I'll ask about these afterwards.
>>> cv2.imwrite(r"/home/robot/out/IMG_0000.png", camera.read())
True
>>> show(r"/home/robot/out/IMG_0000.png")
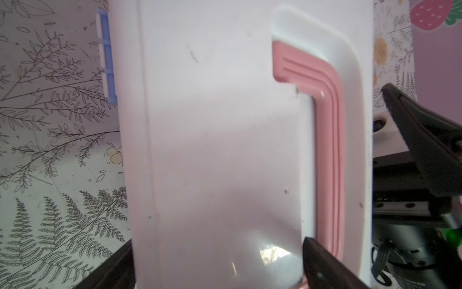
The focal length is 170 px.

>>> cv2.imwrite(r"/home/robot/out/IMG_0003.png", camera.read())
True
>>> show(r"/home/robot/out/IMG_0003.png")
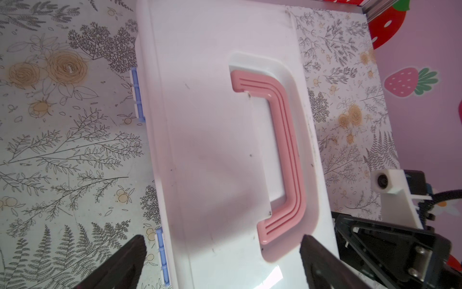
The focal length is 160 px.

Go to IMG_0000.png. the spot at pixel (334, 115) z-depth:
3.8 inches.
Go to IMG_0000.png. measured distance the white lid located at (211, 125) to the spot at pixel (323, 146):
2.7 inches.
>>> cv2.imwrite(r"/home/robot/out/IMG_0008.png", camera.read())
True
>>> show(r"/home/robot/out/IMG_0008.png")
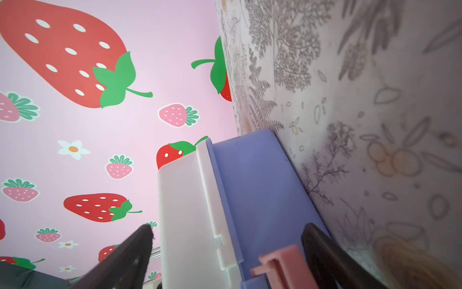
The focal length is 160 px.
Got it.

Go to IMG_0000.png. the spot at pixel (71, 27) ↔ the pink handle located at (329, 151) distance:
8.9 inches.
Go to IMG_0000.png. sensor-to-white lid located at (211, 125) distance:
2.6 inches.
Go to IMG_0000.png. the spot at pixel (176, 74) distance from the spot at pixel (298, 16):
2.5 inches.
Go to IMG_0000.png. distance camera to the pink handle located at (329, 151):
3.8 inches.
